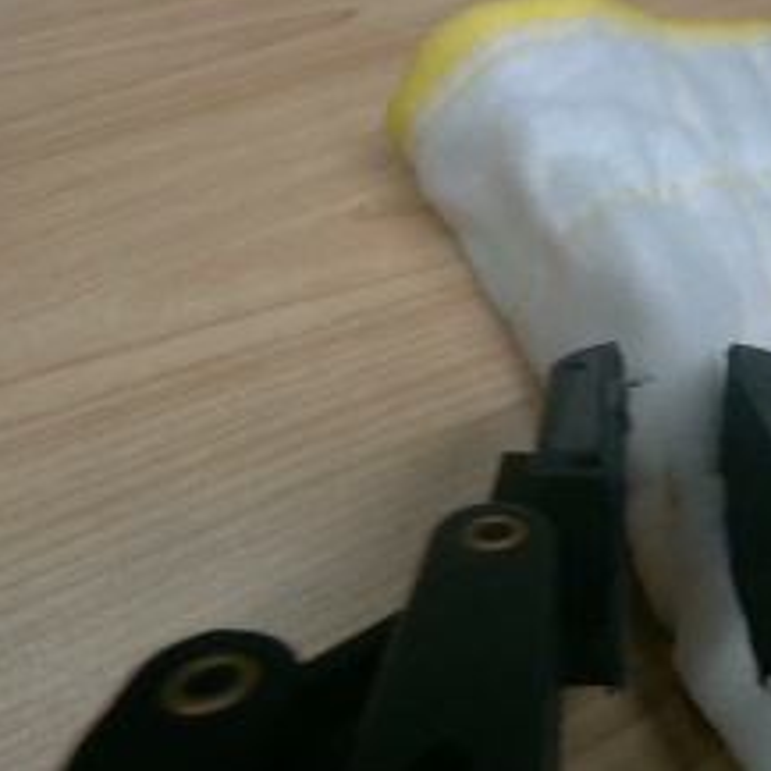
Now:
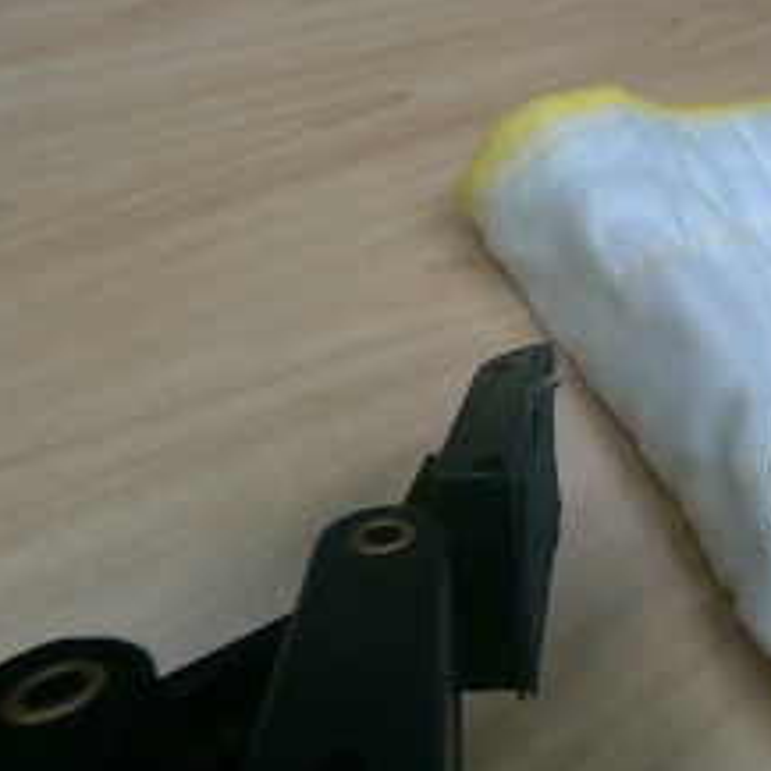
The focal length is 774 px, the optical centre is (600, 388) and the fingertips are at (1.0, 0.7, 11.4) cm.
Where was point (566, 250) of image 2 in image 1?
[501, 193]
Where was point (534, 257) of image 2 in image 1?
[467, 201]
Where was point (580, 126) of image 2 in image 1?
[533, 38]
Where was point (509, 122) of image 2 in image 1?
[444, 33]
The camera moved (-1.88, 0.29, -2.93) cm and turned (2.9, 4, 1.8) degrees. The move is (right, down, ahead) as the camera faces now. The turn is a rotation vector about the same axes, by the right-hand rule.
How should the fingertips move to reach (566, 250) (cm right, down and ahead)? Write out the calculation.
Match in image 1: (501, 193)
Lens distortion: small
Corrected for the turn = (501, 193) rotated by (-2.9, -4, -1.8) degrees = (441, 236)
Shift in x = 441 − 566 = -125 px
Pixels from centre = 441 − 600 = -159 px
Depth = (focal length × move right − pixels from centre × move ahead) ÷ shift = (774 × (-1.88) − (-159) × (-2.93)) ÷ (-125) = (-1455.12 − 465.87) ÷ (-125) = -1920.99 ÷ (-125) = 15.4 cm
Right of the camera = (x − centre x) × depth ÷ focal length = (566 − 600) × 15.4 ÷ 774 = -0.7 cm
Down from the camera = (y − centre y) × depth ÷ focal length = (250 − 388) × 15.4 ÷ 774 = -2.7 cm
Offset = (right, down, depth) − fingertips = (-0.7, -2.7, 15.4) − (1.0, 0.7, 11.4) = (-1.7, -3.4, 4.0) cm
Between the fingers? no
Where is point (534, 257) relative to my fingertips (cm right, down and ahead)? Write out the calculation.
Match in image 1: (467, 201)
Lens distortion: small
Corrected for the turn = (467, 201) rotated by (-2.9, -4, -1.8) degrees = (407, 245)
Shift in x = 407 − 534 = -127 px
Pixels from centre = 407 − 600 = -193 px
Depth = (focal length × move right − pixels from centre × move ahead) ÷ shift = (774 × (-1.88) − (-193) × (-2.93)) ÷ (-127) = (-1455.12 − 565.49) ÷ (-127) = -2020.61 ÷ (-127) = 15.9 cm
Right of the camera = (x − centre x) × depth ÷ focal length = (534 − 600) × 15.9 ÷ 774 = -1.4 cm
Down from the camera = (y − centre y) × depth ÷ focal length = (257 − 388) × 15.9 ÷ 774 = -2.7 cm
Offset = (right, down, depth) − fingertips = (-1.4, -2.7, 15.9) − (1.0, 0.7, 11.4) = (-2.4, -3.4, 4.5) cm
Between the fingers? no
